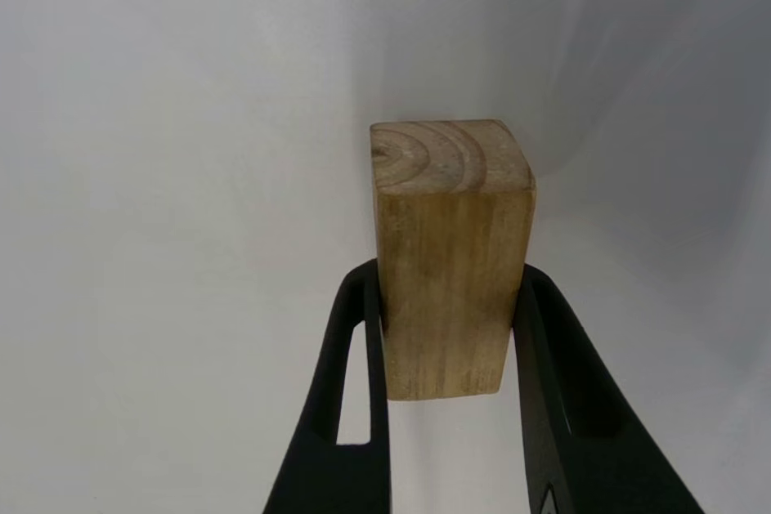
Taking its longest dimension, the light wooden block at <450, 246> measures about 6.3 centimetres.
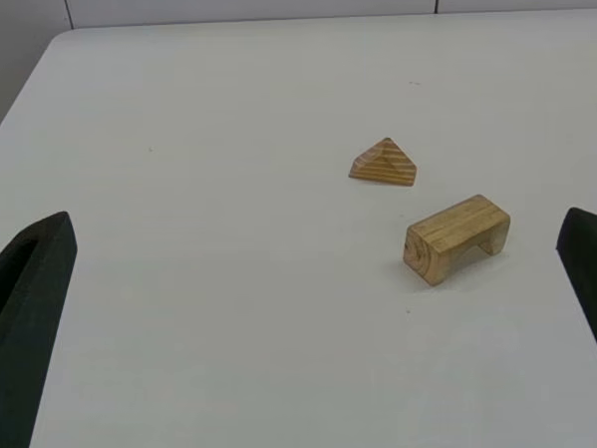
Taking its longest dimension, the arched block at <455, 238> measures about 6.8 centimetres.
